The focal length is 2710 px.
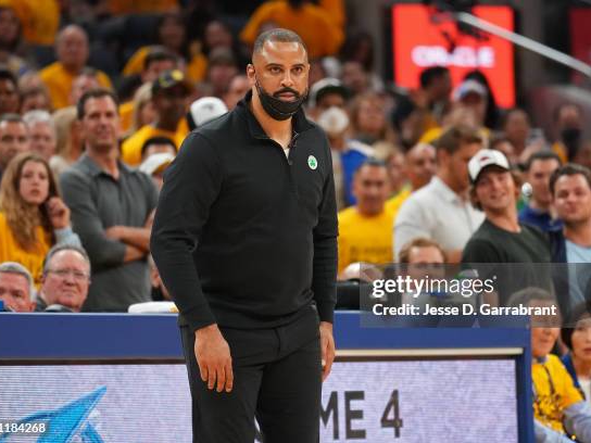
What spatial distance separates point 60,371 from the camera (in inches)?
424

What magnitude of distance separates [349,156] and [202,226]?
39.4 feet

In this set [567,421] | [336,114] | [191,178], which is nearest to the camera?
[191,178]

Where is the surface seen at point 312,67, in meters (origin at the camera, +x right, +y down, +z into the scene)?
(0.16, -1.42, 25.08)

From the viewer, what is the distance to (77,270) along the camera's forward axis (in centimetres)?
1346

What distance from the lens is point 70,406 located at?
1075cm

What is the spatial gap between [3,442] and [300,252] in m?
2.31

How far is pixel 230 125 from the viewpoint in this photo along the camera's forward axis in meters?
8.81

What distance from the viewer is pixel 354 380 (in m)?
11.6

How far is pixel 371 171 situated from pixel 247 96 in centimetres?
880

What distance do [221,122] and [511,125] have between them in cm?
1635

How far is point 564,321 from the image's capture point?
12123 millimetres

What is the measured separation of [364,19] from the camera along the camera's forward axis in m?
32.6

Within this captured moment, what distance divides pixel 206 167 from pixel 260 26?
63.4 feet

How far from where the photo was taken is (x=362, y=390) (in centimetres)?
1158

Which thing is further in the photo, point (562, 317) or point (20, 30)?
point (20, 30)

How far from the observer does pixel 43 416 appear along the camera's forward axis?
10705 mm

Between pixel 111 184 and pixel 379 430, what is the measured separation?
4.70 meters

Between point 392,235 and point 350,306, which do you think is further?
point 392,235

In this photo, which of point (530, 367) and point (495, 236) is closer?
point (530, 367)

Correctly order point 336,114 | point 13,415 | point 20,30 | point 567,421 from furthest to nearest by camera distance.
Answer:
1. point 20,30
2. point 336,114
3. point 567,421
4. point 13,415

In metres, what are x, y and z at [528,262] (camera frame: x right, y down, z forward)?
(1.21, 0.21, 14.10)

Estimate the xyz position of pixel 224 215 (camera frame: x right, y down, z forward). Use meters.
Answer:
(-0.23, -0.02, 8.69)
